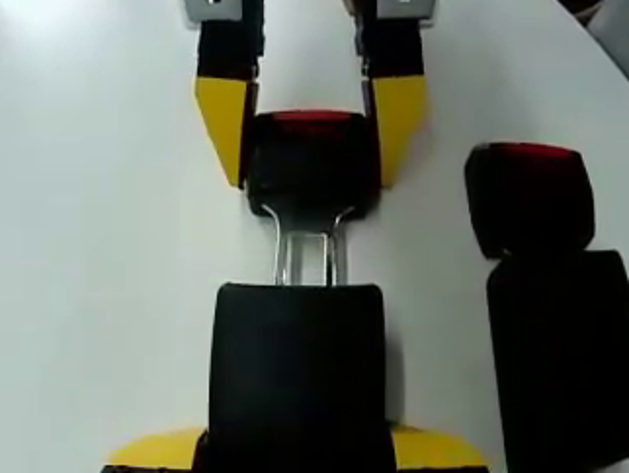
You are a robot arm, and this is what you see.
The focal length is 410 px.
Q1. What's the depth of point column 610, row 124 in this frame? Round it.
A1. approx. 8 inches

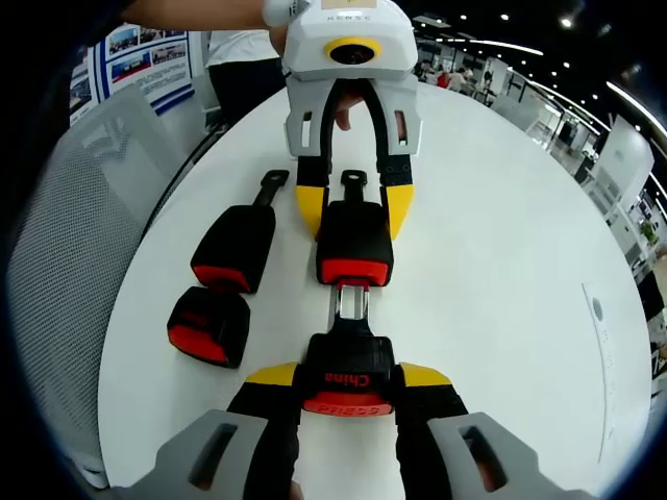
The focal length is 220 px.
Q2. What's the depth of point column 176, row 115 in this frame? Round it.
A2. approx. 41 inches

